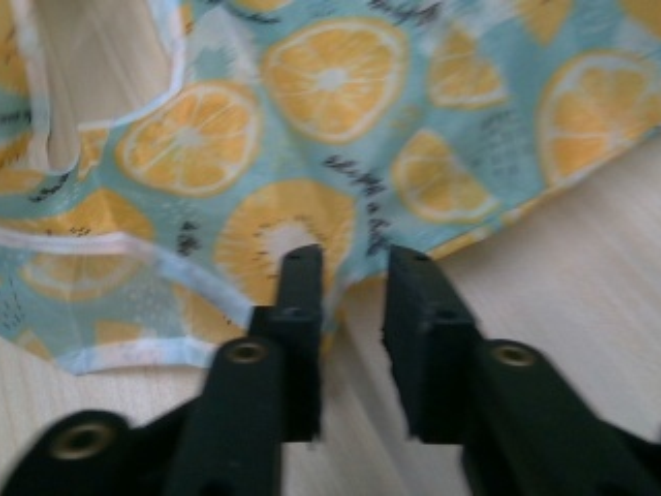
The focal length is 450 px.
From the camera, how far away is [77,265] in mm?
124

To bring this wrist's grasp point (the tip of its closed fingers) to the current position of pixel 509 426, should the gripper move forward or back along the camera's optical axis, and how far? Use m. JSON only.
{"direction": "back", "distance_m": 0.057}

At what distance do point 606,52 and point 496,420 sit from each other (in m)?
0.133

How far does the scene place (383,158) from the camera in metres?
0.131

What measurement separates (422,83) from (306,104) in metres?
0.037

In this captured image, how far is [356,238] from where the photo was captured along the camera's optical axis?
4.77 inches

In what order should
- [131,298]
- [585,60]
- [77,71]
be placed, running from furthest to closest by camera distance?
[77,71], [585,60], [131,298]

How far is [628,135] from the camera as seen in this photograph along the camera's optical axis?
138mm

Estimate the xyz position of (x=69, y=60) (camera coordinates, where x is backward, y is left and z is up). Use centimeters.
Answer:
(-17.5, 10.6, 7.6)

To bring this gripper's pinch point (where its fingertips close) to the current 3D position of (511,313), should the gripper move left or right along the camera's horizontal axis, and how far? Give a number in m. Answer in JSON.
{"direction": "right", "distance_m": 0.050}

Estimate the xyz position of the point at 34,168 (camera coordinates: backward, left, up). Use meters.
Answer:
(-0.157, 0.107, 0.029)

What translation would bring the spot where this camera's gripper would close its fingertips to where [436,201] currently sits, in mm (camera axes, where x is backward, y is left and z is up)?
(-16, -26, 20)

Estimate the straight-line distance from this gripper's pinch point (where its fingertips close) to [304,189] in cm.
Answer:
3.0

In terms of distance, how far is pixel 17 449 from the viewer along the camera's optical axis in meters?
0.126

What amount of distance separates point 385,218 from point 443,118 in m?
0.035

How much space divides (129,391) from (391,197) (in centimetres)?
9.0

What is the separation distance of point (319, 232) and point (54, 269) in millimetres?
76

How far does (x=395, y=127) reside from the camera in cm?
13.4

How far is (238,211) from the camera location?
131 mm

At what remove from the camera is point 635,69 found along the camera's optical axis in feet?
0.470

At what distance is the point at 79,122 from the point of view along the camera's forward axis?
0.534 ft

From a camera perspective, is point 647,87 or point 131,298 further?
point 647,87

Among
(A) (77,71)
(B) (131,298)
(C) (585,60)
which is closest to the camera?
(B) (131,298)

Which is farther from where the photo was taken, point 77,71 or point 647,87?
point 77,71

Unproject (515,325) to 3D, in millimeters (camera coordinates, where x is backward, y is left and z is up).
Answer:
(-134, -54, -23)
